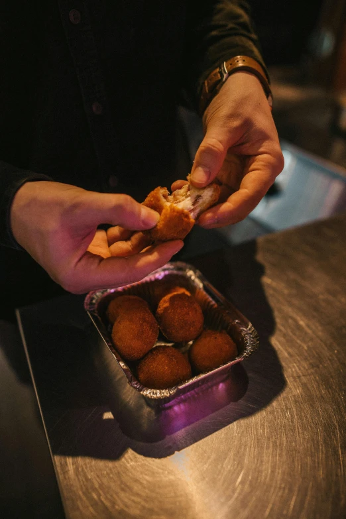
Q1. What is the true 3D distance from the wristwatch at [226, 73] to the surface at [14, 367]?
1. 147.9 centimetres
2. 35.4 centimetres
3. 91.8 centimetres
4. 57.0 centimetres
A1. 2. 35.4 centimetres

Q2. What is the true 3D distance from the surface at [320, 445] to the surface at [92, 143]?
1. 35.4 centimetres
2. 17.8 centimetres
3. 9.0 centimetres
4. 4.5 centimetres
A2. 1. 35.4 centimetres

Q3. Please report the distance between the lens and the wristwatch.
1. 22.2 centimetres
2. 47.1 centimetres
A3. 2. 47.1 centimetres

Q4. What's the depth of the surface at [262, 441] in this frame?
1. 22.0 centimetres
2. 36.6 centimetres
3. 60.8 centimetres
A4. 2. 36.6 centimetres

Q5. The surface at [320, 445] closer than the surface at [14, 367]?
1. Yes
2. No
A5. 1. Yes

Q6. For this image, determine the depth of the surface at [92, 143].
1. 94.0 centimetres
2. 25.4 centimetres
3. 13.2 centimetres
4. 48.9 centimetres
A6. 4. 48.9 centimetres

